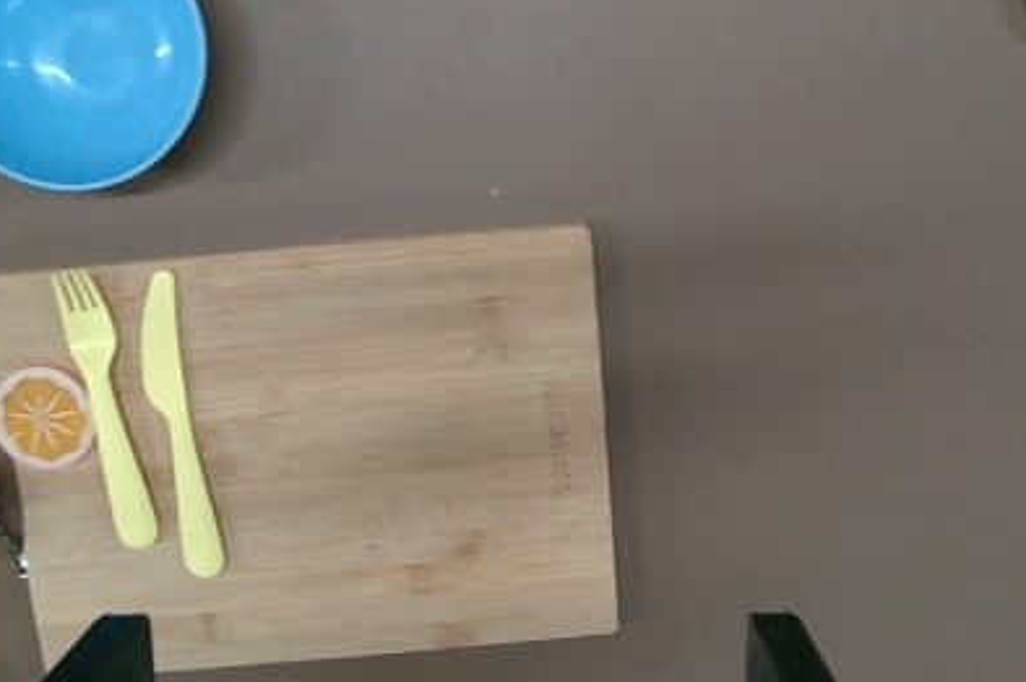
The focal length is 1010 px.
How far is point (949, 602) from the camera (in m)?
0.590
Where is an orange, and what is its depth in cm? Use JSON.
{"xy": [42, 407], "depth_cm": 54.1}
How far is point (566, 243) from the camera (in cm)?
53.4
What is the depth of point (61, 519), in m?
0.556
